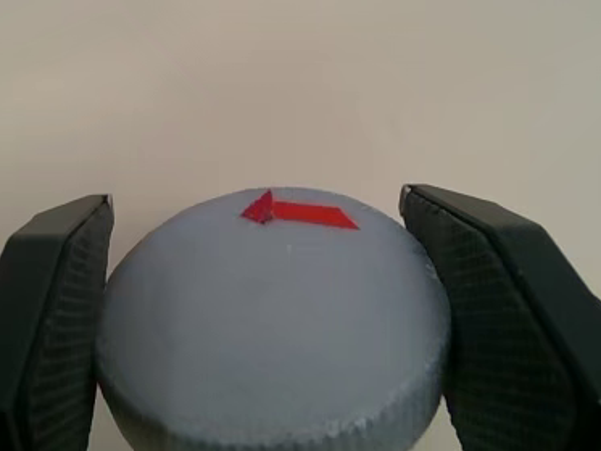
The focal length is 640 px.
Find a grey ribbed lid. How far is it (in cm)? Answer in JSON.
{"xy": [271, 353], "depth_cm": 7.2}
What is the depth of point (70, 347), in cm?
7.1
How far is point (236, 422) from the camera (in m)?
0.066
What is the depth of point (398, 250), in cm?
8.6
